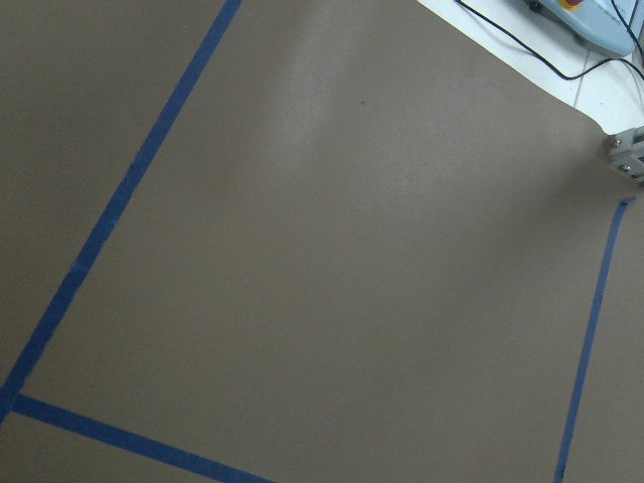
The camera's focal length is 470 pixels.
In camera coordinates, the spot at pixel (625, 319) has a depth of 43.5 centimeters.
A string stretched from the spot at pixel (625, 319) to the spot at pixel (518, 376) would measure 14.0 centimeters.
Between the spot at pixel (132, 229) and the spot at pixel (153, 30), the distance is 13.9 centimeters.
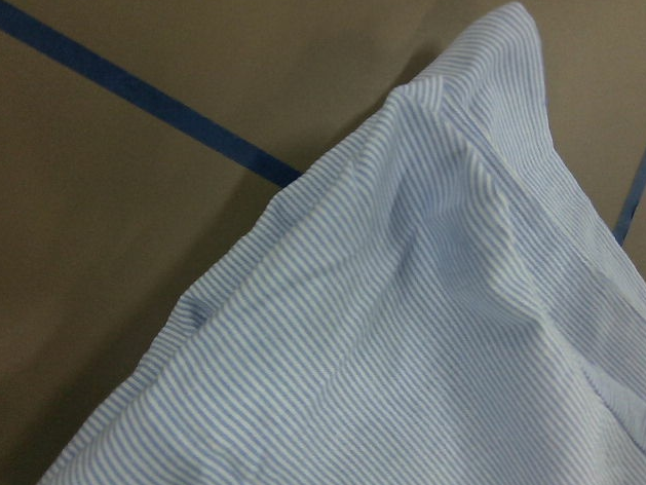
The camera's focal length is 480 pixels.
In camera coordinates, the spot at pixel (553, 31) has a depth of 24.8 centimeters.
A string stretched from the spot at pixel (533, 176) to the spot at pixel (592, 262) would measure 5.6 centimeters.
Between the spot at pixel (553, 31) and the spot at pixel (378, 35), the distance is 10.0 centimeters.
